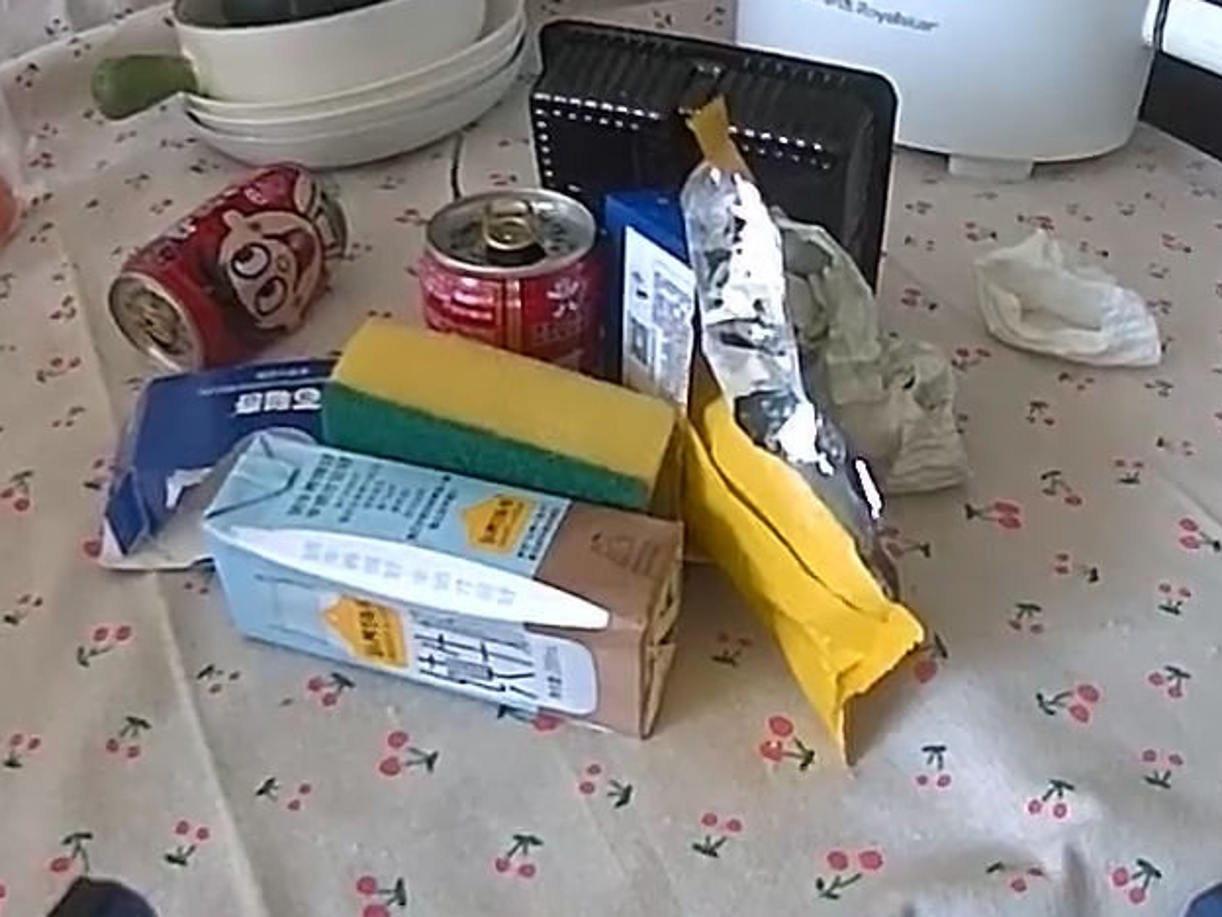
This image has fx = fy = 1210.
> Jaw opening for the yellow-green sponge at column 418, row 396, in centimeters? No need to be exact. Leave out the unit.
3
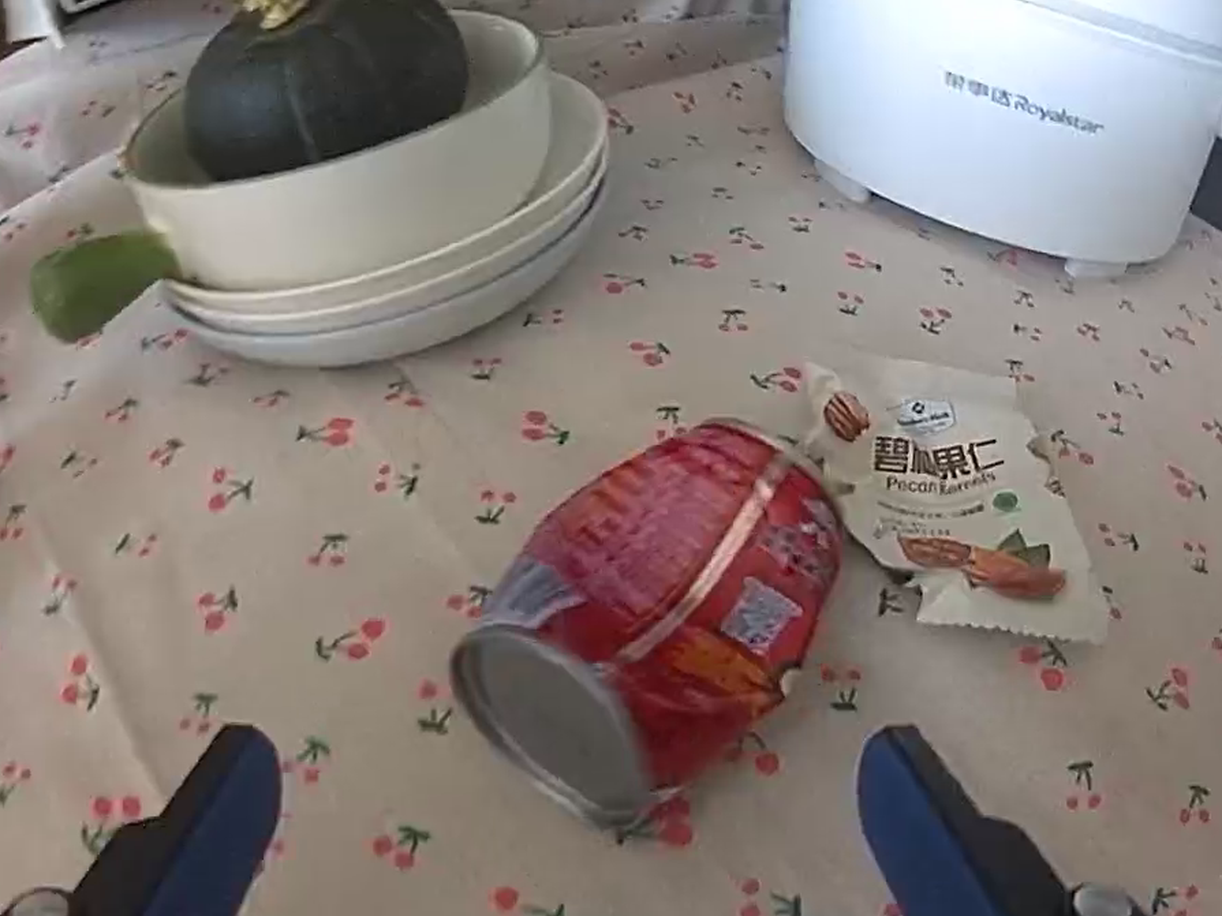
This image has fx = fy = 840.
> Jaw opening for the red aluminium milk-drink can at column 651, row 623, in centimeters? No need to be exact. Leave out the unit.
6
